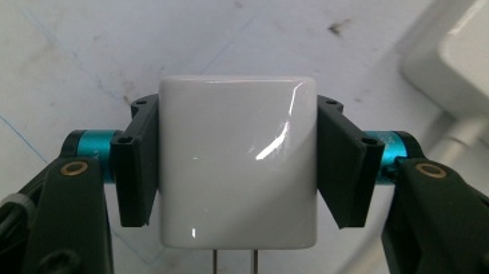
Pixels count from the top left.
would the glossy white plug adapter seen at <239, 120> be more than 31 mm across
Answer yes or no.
Yes.
